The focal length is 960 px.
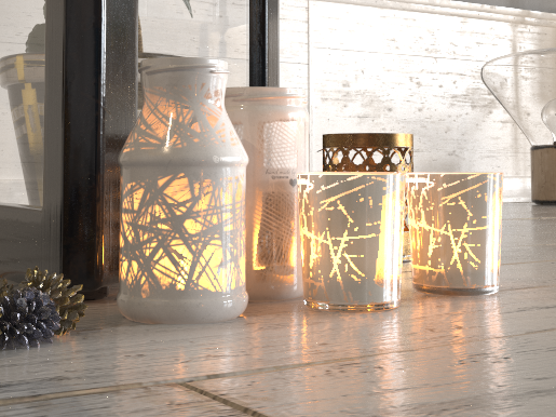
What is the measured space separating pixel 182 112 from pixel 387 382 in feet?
0.83

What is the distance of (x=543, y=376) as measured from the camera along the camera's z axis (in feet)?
1.59

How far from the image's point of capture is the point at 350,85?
261 cm

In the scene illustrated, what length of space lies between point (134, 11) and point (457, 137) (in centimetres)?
215

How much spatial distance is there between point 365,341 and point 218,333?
3.6 inches

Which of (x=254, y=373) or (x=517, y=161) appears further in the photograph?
(x=517, y=161)

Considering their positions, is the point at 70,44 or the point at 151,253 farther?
the point at 70,44

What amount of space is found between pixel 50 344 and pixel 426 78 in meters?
2.32

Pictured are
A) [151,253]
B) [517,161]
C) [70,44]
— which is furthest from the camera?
[517,161]

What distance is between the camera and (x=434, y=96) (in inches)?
110

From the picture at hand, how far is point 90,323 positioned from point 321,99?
1962mm

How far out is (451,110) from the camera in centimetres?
282

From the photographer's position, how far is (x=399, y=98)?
8.88 ft

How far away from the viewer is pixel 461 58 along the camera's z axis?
2.84 m

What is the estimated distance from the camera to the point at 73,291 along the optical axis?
23.3 inches

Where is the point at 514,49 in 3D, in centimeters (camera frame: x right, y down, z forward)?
(74, -50, 296)

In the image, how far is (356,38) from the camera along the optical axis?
103 inches

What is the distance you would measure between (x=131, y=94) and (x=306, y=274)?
0.70 feet

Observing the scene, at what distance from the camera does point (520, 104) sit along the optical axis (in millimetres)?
2620

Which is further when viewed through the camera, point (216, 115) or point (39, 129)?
point (39, 129)

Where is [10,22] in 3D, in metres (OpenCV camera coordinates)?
(-0.26, -0.18, 0.91)

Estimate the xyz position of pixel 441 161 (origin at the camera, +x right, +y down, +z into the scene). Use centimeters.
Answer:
(48, -14, 280)

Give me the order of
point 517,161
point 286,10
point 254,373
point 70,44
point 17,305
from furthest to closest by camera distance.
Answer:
point 517,161, point 286,10, point 70,44, point 17,305, point 254,373
